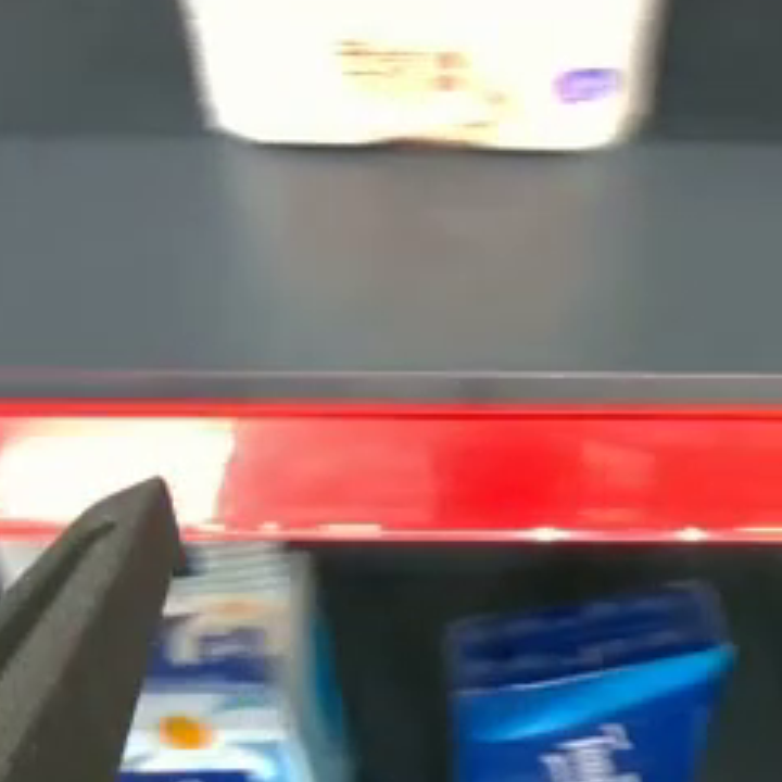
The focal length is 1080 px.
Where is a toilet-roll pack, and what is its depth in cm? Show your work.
Position in the image: (418, 47)
Opposite edges: (193, 60), (653, 60)
Size in pixels = 653 - 193 = 460 px
True size ≈ 16.4 cm
Depth = focal length · true size / size in pixels = 1080 · 16.4 / 460 = 38.5 cm
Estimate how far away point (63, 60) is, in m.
0.45
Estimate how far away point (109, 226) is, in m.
0.36
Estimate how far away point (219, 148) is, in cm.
39.4
